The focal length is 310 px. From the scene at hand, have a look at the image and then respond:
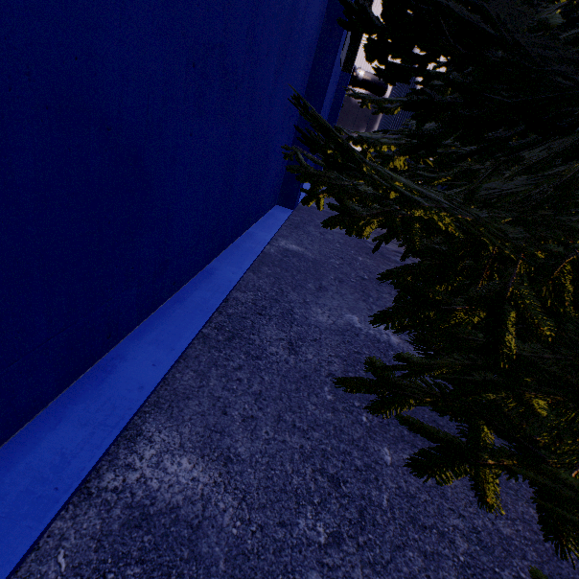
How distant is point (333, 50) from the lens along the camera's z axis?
697 centimetres

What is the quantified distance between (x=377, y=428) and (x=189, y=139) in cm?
298

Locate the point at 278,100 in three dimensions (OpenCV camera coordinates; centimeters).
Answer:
(-19, -321, 520)

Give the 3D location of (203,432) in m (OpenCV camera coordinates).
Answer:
(-0.61, 1.01, 2.16)

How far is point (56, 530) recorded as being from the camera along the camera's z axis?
150cm

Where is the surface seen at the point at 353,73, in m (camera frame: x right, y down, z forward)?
(4.16, -14.15, 20.14)

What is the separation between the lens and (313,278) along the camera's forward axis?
5022mm

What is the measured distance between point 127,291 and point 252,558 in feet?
6.53

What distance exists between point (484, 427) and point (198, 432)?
71.2 inches

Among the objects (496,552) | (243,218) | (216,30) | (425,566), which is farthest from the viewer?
(243,218)

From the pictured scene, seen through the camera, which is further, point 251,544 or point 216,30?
point 216,30

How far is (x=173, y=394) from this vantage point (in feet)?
7.77

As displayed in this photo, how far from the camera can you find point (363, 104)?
5.84 metres

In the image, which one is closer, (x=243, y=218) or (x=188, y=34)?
(x=188, y=34)

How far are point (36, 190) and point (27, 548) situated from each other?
1.65 metres

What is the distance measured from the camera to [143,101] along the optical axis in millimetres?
1946

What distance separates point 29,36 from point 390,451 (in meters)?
3.18

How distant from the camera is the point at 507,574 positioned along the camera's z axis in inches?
74.7

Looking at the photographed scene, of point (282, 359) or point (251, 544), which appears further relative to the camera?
point (282, 359)

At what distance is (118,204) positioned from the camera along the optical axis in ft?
6.64

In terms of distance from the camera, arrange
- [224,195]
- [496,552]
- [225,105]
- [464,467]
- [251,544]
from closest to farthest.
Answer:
[464,467]
[251,544]
[496,552]
[225,105]
[224,195]

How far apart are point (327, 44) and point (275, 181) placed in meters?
3.20

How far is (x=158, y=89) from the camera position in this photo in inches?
80.9
